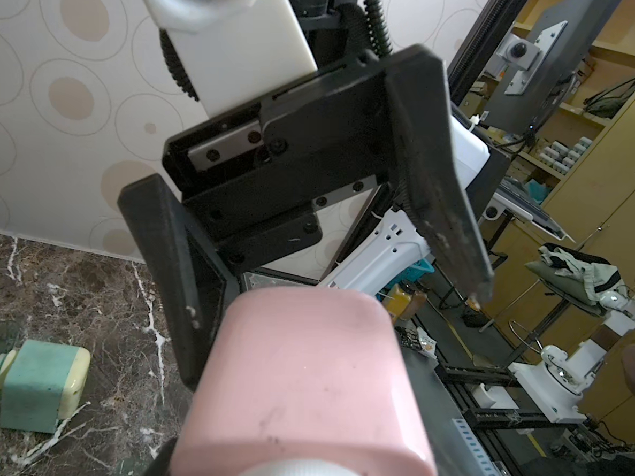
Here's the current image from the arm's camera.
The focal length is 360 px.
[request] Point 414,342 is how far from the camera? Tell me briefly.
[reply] Measured from the camera, point 414,342 is 86.3cm away.
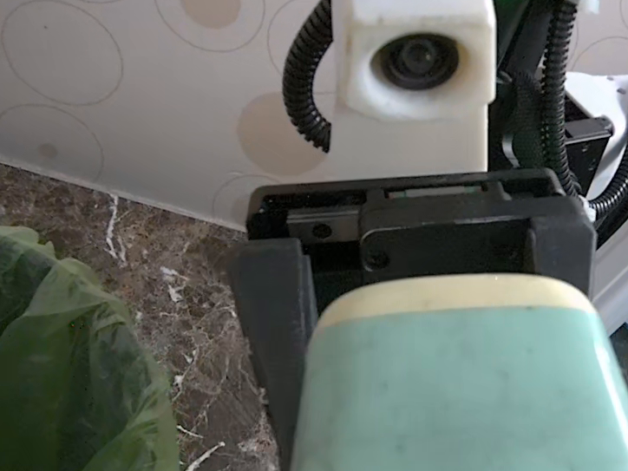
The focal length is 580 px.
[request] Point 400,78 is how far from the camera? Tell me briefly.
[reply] Measured from the camera, point 400,78 is 14.1cm away.
